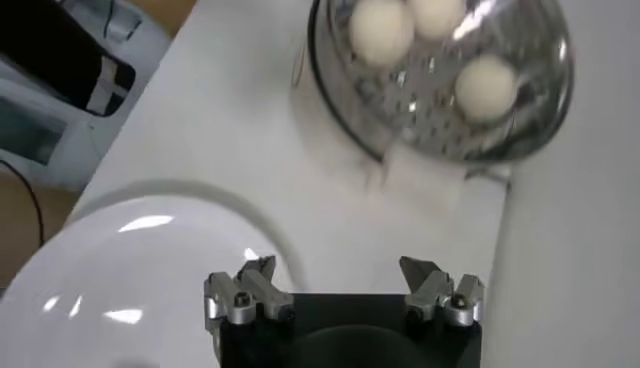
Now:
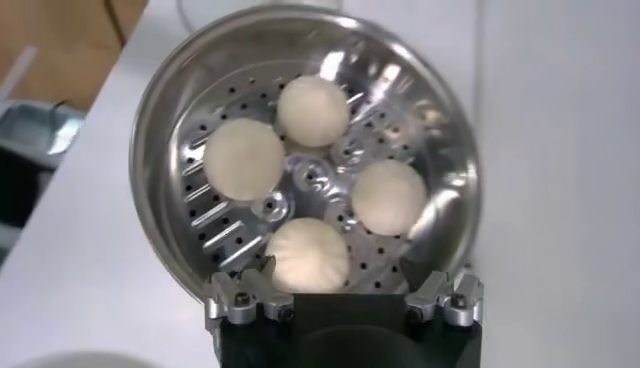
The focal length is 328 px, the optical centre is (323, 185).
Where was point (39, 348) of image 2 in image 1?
[166, 173]
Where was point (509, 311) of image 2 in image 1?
[543, 220]
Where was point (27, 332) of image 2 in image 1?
[157, 158]
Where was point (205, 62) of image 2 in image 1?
out of view
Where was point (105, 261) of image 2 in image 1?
[218, 115]
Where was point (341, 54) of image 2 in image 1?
out of view
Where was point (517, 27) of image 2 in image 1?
out of view
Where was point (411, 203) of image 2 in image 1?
[510, 92]
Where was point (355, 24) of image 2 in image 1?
out of view
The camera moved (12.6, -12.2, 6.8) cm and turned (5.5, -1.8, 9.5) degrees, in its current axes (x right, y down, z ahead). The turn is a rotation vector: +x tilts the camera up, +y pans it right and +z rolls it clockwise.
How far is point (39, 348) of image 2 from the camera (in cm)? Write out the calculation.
Match in image 1: (166, 173)
Lens distortion: small
Without the rotation = (166, 173) rotated by (-5.5, 1.8, -9.5) degrees = (180, 229)
Parallax in x = 180 - 39 = 141 px
Pixels from centre = 180 - 323 = -143 px
Depth = (focal length * move right - pixels from centre * move ahead) / parallax = (328 * 12.6 - (-143) * 6.8) / 141 = (4132.8 - (-972.4)) / 141 = 5105.2 / 141 = 36.2 cm
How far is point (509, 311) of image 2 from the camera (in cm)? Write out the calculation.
Match in image 1: (543, 220)
Lens distortion: small
Without the rotation = (543, 220) rotated by (-5.5, 1.8, -9.5) degrees = (566, 214)
Parallax in y = 214 - 311 = -97 px
Pixels from centre = 214 - 185 = 29 px
Depth = (focal length * move down - pixels from centre * move ahead) / parallax = (328 * (-12.2) - 29 * 6.8) / (-97) = (-4001.6 - 197.2) / (-97) = -4198.8 / (-97) = 43.3 cm
